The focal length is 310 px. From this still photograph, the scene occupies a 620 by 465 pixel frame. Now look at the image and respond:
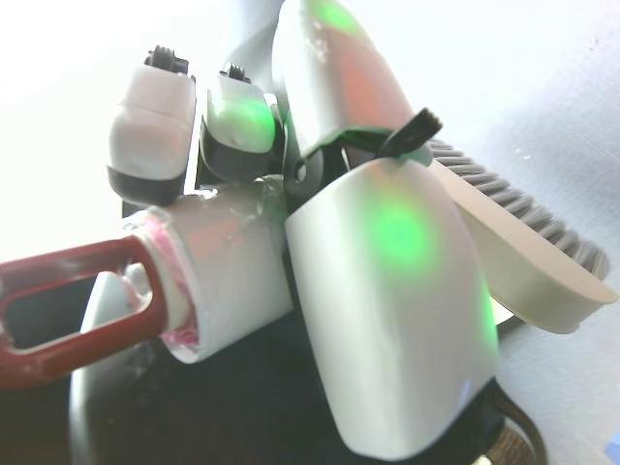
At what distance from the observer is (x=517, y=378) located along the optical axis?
1.028ft

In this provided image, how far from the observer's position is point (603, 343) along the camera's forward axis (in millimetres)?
222

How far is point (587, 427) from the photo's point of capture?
264mm

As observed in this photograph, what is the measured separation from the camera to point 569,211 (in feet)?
0.672

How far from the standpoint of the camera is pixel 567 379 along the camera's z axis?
0.861ft
